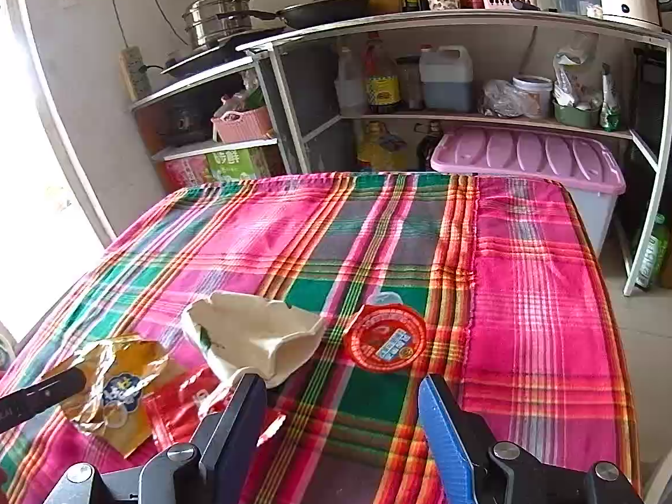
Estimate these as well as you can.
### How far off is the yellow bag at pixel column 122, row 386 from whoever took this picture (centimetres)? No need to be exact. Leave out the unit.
22

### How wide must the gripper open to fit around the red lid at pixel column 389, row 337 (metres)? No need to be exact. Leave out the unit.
0.05

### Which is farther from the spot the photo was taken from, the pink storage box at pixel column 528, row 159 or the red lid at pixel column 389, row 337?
pink storage box

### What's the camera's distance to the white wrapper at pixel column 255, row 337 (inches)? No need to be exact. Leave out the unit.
9

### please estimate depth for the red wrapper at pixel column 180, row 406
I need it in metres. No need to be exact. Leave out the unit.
0.22

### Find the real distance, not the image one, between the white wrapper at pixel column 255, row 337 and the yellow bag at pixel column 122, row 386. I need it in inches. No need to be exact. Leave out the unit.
5

